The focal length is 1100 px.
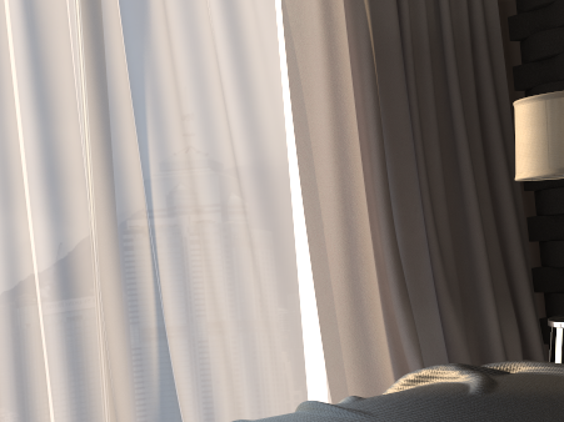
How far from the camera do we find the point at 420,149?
160 inches

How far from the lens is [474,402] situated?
5.57 feet

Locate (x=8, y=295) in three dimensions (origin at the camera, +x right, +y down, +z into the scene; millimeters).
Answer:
(-782, 240, 3361)

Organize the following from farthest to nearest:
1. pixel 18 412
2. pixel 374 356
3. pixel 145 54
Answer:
pixel 374 356, pixel 145 54, pixel 18 412

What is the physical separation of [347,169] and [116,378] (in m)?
1.05

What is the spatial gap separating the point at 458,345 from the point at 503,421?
2.51 meters

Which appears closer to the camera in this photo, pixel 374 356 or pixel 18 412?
pixel 18 412

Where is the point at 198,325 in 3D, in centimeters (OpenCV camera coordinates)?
(-26, 37, 366)

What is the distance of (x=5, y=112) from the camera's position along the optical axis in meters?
3.34

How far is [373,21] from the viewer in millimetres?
4070

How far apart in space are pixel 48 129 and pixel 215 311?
2.60ft

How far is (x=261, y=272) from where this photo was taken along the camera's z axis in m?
3.83

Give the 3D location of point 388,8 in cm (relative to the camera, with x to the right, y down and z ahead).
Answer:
(39, -76, 406)

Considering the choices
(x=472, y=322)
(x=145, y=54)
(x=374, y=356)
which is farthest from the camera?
(x=472, y=322)

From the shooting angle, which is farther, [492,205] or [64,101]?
[492,205]

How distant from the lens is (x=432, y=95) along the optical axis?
4.14 meters

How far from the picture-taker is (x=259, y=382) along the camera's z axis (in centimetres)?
377

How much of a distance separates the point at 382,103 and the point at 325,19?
14.7 inches

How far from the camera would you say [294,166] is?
3.89m

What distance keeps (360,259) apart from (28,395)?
119 cm

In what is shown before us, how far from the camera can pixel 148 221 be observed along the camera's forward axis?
3.56 meters

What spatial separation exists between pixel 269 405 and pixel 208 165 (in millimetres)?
831
